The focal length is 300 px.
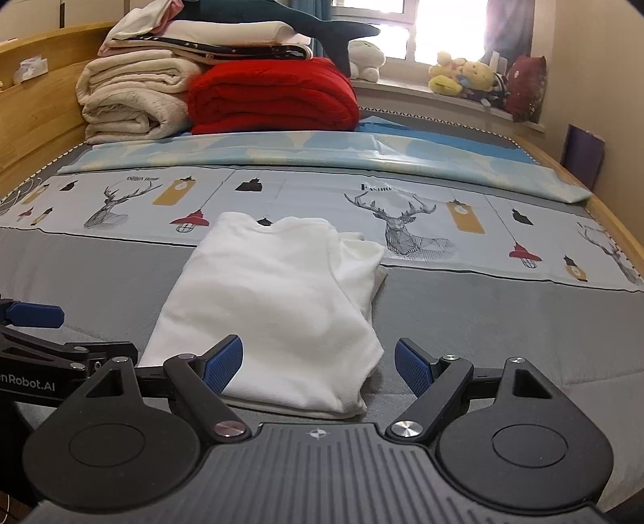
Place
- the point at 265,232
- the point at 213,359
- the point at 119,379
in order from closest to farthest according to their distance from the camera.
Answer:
the point at 119,379 < the point at 213,359 < the point at 265,232

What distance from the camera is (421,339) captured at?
1.046 feet

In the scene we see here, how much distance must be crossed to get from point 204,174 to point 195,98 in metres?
0.40

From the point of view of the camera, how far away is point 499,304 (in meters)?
0.36

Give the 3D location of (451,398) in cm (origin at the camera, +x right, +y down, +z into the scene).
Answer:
(3.4, 3.3, 6.8)

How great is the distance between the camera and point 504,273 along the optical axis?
0.41 meters

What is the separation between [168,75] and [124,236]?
742 mm

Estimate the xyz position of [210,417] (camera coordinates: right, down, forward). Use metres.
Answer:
(-0.025, 0.034, 0.060)

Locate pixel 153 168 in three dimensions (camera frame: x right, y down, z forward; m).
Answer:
(-0.449, -0.274, 0.688)

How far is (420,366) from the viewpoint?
0.10 metres

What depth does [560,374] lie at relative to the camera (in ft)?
0.88

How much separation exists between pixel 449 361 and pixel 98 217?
670mm

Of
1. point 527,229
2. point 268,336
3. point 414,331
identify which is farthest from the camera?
point 527,229

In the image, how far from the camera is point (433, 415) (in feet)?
0.20

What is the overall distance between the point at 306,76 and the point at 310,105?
9.4 cm

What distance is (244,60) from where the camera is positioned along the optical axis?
79.7cm

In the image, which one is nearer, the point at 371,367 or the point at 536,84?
the point at 371,367

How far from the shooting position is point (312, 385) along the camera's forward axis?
24.9 cm

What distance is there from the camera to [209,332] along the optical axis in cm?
27.5

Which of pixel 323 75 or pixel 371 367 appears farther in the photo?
pixel 323 75

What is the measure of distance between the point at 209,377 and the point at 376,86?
4.597 feet

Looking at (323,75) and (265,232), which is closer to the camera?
(265,232)

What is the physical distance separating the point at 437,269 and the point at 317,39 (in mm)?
933
